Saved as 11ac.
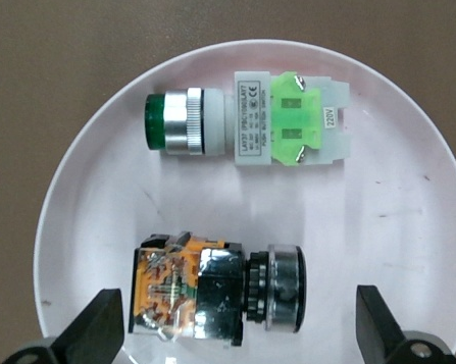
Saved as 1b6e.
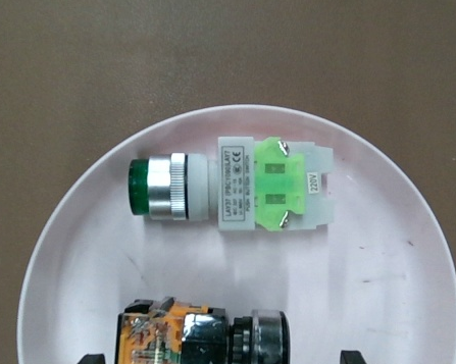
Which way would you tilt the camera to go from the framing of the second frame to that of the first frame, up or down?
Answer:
down
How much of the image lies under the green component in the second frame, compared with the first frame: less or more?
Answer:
less
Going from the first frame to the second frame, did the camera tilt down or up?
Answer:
up
